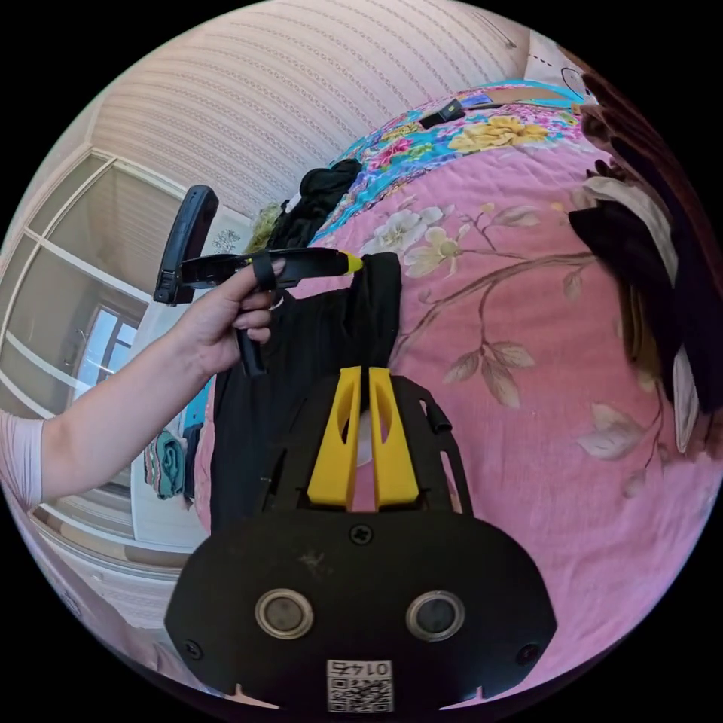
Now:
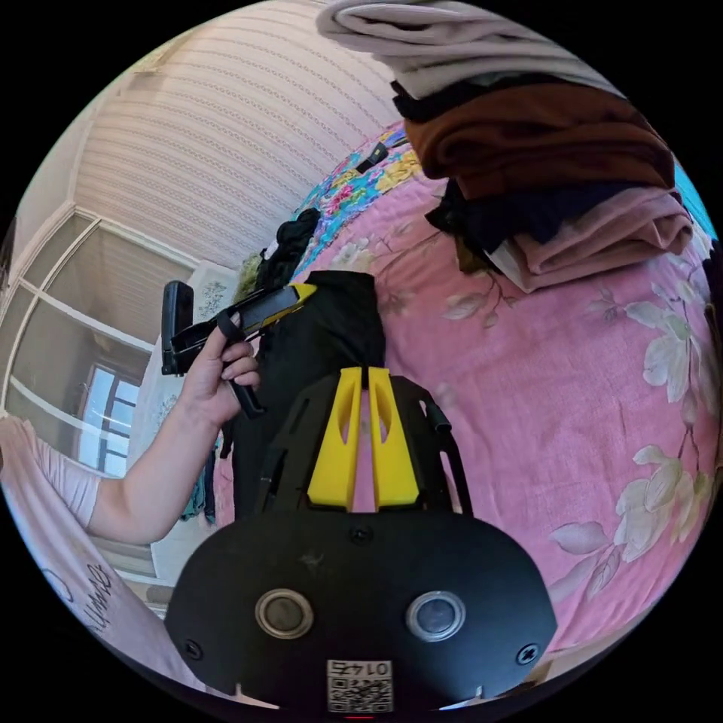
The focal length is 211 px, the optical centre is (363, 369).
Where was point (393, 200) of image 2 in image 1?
[486, 166]
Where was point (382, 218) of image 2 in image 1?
[469, 185]
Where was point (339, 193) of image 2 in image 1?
[391, 146]
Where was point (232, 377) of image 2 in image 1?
moved
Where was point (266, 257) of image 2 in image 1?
[286, 210]
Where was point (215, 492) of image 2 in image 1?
[196, 479]
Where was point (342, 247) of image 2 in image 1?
[392, 214]
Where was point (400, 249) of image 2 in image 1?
[512, 252]
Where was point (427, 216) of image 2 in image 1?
[572, 216]
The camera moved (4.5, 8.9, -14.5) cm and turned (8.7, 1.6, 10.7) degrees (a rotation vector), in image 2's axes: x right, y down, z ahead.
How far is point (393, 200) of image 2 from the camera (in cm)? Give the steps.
Same point in image 1: (486, 166)
Lens distortion: too large to triangulate
Depth by eye ≈ 36.8 cm
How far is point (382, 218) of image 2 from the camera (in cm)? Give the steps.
Same point in image 1: (469, 185)
Lens distortion: too large to triangulate
Depth by eye ≈ 36.7 cm
